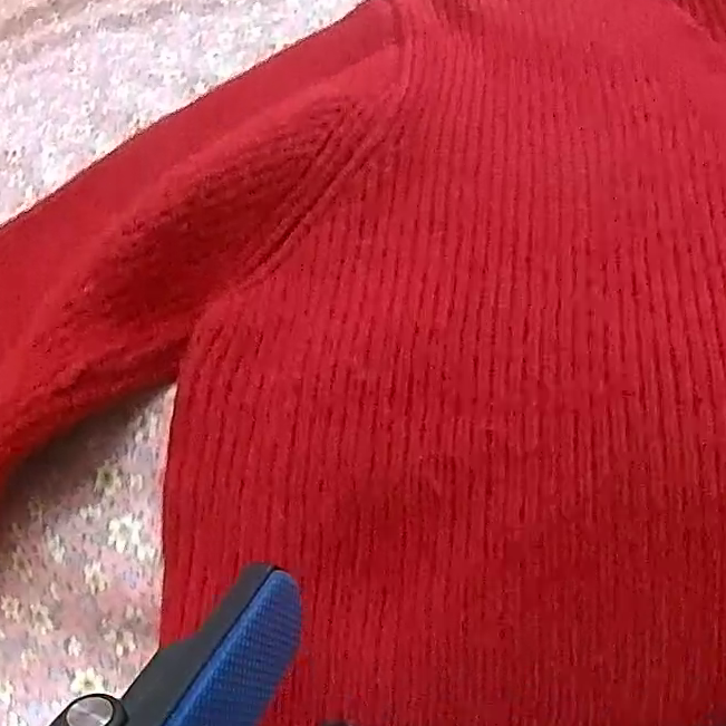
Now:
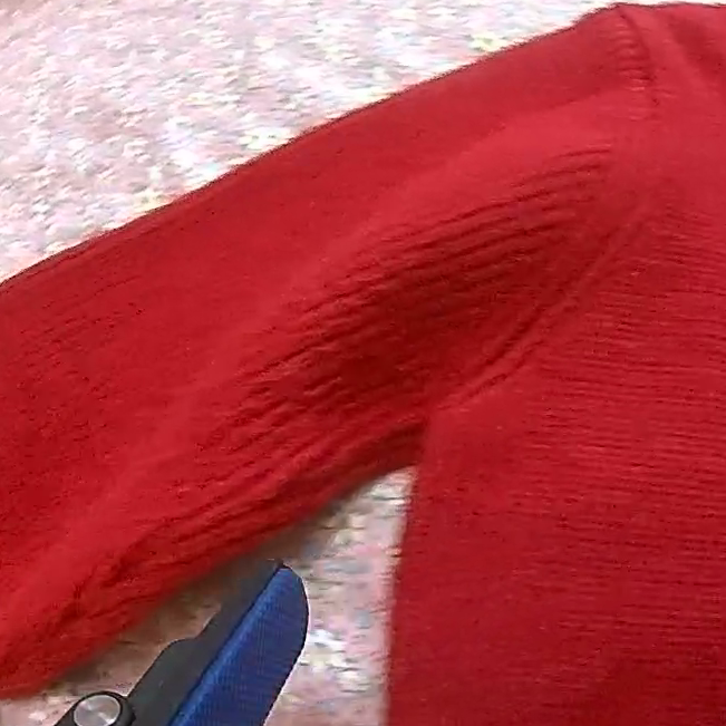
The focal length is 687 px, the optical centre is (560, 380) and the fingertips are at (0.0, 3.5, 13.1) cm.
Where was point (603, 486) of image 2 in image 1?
[336, 356]
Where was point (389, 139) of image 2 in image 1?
[192, 129]
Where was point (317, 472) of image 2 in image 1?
[114, 374]
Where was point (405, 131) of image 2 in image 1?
[204, 120]
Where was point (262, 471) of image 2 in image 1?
[69, 372]
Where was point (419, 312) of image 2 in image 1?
[190, 239]
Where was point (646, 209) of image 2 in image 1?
[381, 134]
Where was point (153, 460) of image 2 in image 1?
out of view
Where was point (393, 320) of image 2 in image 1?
[169, 247]
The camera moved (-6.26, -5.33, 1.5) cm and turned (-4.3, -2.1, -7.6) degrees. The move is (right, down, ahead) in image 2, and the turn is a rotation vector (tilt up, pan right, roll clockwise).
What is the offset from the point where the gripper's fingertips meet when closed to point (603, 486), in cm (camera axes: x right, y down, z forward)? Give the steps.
In image 1: (336, 356)
Lens distortion: small
Corrected for the turn = (336, 356) rotated by (4.3, 2.1, 7.6) degrees = (371, 277)
Parallax in x = 371 - 603 = -232 px
Pixels from centre = 371 - 560 = -189 px
Depth = (focal length × move right - pixels from centre × move ahead) / parallax = (687 × (-6.26) - (-189) × 1.5) / (-232) = (-4300.62 - (-283.5)) / (-232) = -4017.12 / (-232) = 17.3 cm
Right of the camera = (x - centre x) × depth / focal length = (603 - 560) × 17.3 / 687 = 1.1 cm
Down from the camera = (y - centre y) × depth / focal length = (486 - 380) × 17.3 / 687 = 2.7 cm
From the fingertips = (right, down, depth) - fingertips = (1.1, 2.7, 17.3) - (0.0, 3.5, 13.1) = (1.1, -0.8, 4.2) cm
Would the fingertips close on that exact spot? no
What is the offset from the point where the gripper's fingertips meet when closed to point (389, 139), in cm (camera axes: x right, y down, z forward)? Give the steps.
In image 1: (192, 129)
Lens distortion: too large to triangulate
Estimated depth ≈ 20.4 cm
Right of the camera ≈ -5.4 cm
Down from the camera ≈ -7.7 cm
From the fingertips = (right, down, depth) - fingertips = (-5.4, -7.7, 20.4) - (0.0, 3.5, 13.1) = (-5.4, -11.2, 7.3) cm
Would the fingertips close on that exact spot? no
